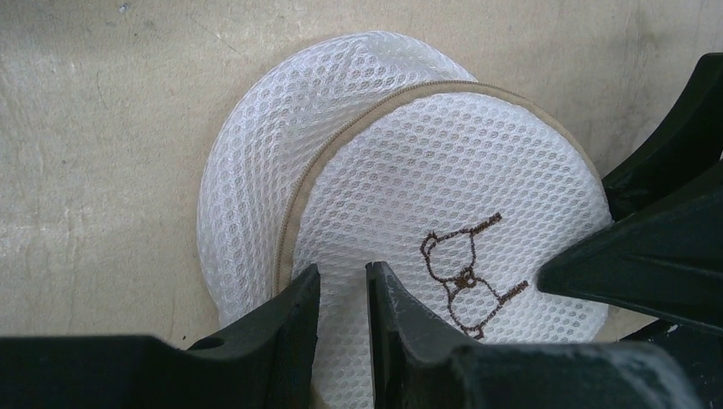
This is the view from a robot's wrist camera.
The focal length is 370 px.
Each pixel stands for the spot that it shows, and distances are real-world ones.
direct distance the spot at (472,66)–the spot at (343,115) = 8.4 centimetres
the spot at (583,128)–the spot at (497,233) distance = 11.0 centimetres
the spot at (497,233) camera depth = 15.9 centimetres
